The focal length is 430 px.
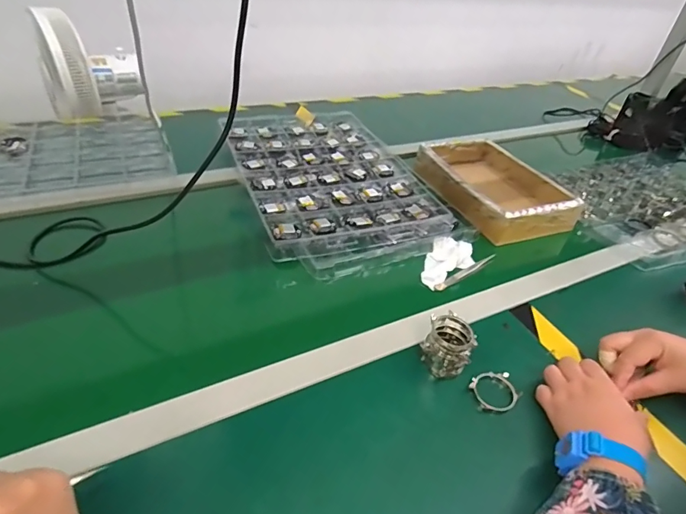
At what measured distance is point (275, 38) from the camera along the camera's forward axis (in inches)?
74.19

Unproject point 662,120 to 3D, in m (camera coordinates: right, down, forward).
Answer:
(0.781, -0.335, 1.048)

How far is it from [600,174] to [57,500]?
1053mm

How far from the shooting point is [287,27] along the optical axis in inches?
73.56

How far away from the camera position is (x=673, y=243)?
0.75 m

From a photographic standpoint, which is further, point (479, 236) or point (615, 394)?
point (479, 236)

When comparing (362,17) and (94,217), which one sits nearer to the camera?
(94,217)

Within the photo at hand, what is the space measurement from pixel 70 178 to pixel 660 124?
4.228 ft

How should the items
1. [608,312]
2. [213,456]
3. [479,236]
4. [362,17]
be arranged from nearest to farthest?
[213,456]
[608,312]
[479,236]
[362,17]

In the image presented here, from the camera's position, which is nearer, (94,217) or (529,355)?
(529,355)

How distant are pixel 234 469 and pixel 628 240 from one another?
2.397 feet

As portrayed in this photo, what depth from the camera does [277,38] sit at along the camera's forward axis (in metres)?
1.89

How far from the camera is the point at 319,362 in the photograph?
47.9 cm

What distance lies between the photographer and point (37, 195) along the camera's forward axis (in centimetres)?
67.3

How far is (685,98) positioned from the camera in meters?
1.08

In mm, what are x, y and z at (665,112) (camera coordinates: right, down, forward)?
(780, -350, 1036)

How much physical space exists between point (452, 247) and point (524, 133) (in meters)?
0.60

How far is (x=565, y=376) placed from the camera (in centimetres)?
45.9

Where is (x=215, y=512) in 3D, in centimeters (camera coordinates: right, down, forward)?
(-10.7, 21.5, 36.5)

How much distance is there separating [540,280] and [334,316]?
564mm

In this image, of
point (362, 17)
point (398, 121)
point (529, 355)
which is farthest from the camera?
point (362, 17)

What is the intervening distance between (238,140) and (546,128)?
81.6cm

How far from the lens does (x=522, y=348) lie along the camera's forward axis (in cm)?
53.3
